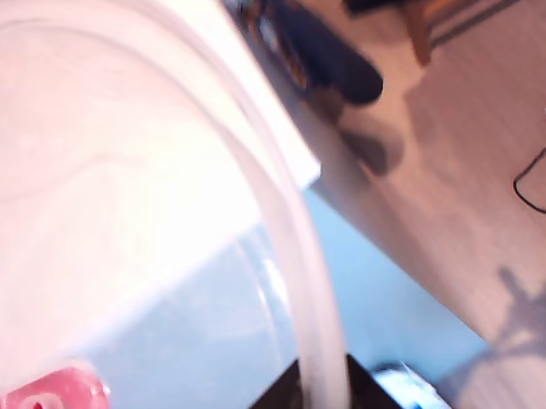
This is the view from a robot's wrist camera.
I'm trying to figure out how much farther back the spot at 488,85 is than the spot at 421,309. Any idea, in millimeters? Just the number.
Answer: 580
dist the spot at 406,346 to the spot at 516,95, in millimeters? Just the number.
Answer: 719
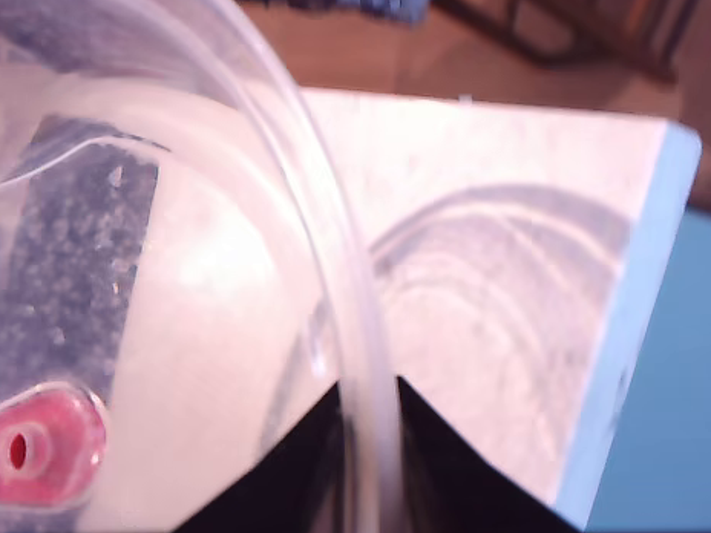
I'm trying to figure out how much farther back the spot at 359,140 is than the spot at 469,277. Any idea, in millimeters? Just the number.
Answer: 73
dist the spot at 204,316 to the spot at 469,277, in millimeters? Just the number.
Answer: 112
